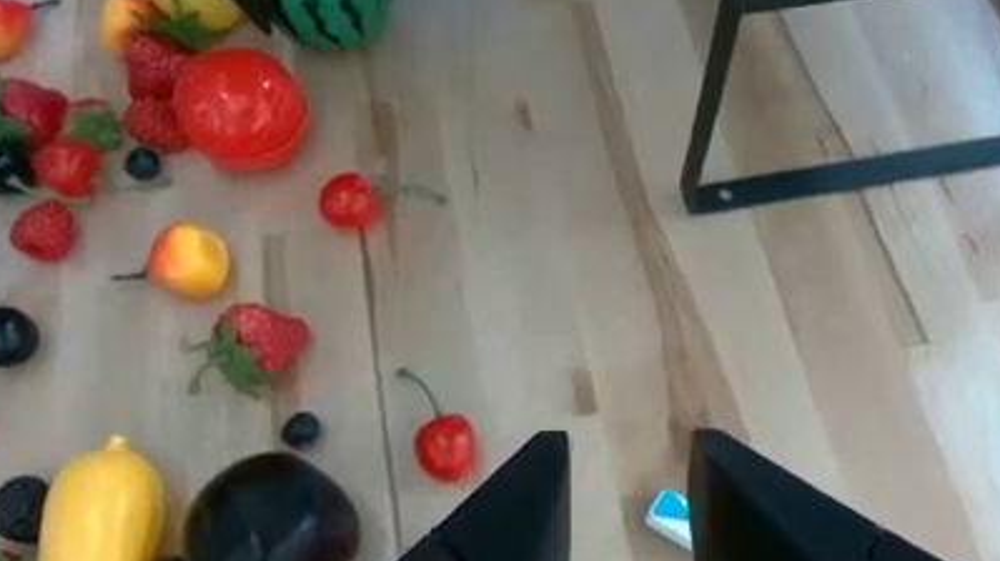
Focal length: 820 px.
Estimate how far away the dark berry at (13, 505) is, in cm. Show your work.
Actual size ≈ 2.2 cm
Edge pixels: (8, 538), (19, 477)
Size in the image = √((19 - 8)² + (538 - 477)²) = 62 px
Depth = focal length · actual size / size in the image = 820 · 2.2 / 62 = 29.1 cm
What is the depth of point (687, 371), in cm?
33.8
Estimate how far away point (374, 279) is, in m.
0.353
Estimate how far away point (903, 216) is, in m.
0.369
